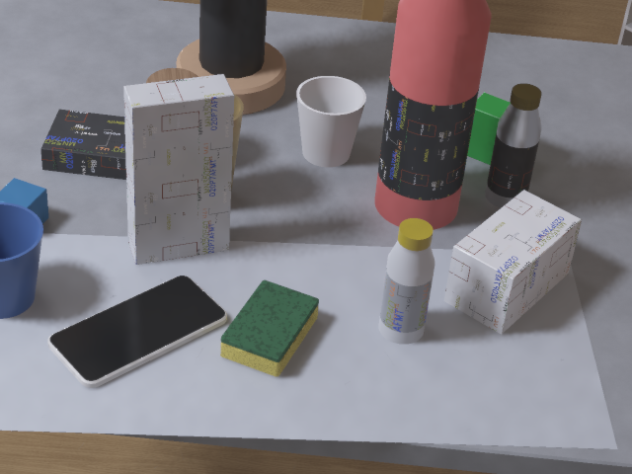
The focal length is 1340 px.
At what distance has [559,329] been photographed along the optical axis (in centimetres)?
126.9

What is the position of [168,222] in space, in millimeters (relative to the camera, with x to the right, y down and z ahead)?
(-141, -14, 1277)

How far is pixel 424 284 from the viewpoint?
3.926 feet

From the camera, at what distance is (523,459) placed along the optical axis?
1.15 metres

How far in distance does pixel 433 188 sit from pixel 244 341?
271 millimetres

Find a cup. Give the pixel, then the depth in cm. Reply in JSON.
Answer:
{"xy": [327, 129], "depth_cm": 140.1}

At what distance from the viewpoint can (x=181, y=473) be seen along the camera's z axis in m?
2.20

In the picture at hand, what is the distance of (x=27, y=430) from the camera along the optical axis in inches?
44.42

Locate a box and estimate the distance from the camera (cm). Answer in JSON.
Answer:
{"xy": [86, 144], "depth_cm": 139.7}

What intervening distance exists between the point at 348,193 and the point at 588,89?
37.1 centimetres

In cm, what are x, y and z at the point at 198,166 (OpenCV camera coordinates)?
(-10.9, -6.6, 124.6)

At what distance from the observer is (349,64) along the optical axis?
160.4 cm

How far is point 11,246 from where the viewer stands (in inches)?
49.31

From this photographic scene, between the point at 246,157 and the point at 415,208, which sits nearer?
the point at 415,208

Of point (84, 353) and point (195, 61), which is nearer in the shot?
point (84, 353)

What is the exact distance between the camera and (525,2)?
11.428ft

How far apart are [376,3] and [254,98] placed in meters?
1.31

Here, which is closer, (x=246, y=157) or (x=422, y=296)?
(x=422, y=296)

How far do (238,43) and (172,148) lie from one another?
0.29 m
